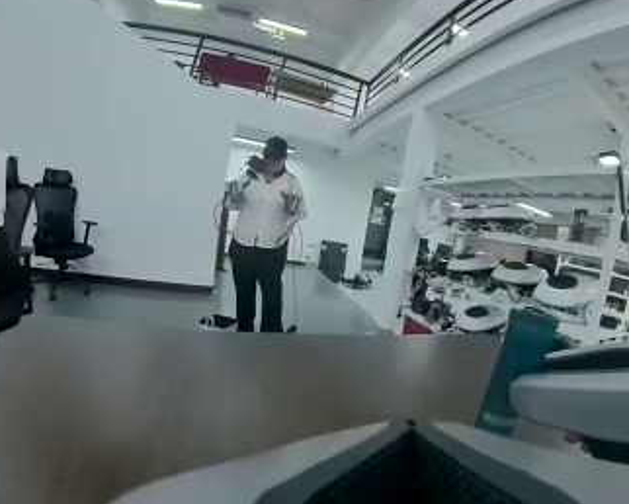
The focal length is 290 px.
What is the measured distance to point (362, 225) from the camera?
20.517 ft

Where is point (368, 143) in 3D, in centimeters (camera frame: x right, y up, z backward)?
(79.0, 174.6, -458.8)

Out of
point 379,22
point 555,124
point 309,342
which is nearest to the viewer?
point 309,342

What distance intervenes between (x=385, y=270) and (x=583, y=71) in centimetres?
243.7

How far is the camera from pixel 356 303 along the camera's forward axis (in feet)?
12.791

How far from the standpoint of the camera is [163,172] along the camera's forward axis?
3172mm

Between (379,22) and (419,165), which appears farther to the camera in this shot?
(379,22)

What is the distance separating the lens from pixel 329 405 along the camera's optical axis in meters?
0.393

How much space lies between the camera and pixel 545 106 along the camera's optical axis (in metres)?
2.117

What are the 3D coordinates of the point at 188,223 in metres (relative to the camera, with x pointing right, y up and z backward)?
(-1.382, 0.315, -3.326)

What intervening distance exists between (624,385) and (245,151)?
6.090 meters

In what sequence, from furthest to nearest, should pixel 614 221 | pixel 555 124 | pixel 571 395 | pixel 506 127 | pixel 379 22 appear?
1. pixel 379 22
2. pixel 506 127
3. pixel 555 124
4. pixel 614 221
5. pixel 571 395

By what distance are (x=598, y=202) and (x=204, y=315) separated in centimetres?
335.7

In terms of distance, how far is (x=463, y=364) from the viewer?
0.555 m

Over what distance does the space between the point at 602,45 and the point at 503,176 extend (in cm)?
101.7

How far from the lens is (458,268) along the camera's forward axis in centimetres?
199.9

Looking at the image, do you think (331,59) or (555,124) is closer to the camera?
(555,124)

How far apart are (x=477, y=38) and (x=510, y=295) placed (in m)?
1.939

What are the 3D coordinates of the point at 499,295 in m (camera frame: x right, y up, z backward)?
(1.087, -0.255, -1.508)

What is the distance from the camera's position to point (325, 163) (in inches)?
231.77

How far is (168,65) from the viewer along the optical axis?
2995mm

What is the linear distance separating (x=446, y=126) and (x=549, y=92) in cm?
139.4

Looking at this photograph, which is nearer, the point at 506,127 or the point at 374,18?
the point at 506,127
